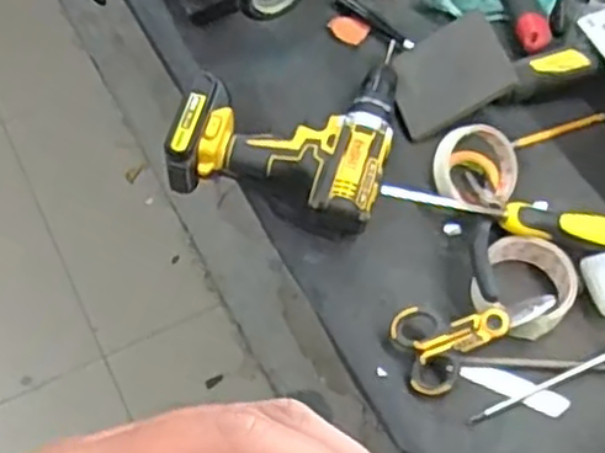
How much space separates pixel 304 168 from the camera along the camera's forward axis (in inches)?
32.30

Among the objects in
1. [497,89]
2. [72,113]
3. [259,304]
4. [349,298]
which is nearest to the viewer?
[349,298]

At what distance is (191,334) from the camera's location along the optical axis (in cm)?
162.6

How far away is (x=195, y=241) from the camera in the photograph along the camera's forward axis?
5.626ft

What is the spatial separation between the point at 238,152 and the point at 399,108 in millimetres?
184

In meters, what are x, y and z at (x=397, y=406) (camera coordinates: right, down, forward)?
(0.085, 0.161, 0.753)

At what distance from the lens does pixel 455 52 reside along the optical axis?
2.986 feet

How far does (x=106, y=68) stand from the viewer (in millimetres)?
1919

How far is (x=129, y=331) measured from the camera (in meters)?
1.64

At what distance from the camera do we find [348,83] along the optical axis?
949mm

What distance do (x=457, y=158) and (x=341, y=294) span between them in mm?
188

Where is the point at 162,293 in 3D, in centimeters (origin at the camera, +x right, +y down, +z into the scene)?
(-28.1, 13.5, 167.6)

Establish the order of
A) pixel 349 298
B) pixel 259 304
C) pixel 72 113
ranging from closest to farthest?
1. pixel 349 298
2. pixel 259 304
3. pixel 72 113

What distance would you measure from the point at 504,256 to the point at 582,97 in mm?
229

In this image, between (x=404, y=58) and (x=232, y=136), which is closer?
(x=232, y=136)

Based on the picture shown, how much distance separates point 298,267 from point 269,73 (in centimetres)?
23.8

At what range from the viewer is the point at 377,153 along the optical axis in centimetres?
82.9

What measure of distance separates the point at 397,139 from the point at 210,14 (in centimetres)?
27.4

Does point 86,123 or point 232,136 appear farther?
point 86,123

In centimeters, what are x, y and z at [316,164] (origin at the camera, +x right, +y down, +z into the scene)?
(1.3, -6.1, 82.1)

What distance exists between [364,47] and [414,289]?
31.2 cm

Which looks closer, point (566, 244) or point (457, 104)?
point (566, 244)

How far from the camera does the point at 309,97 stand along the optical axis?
3.040ft
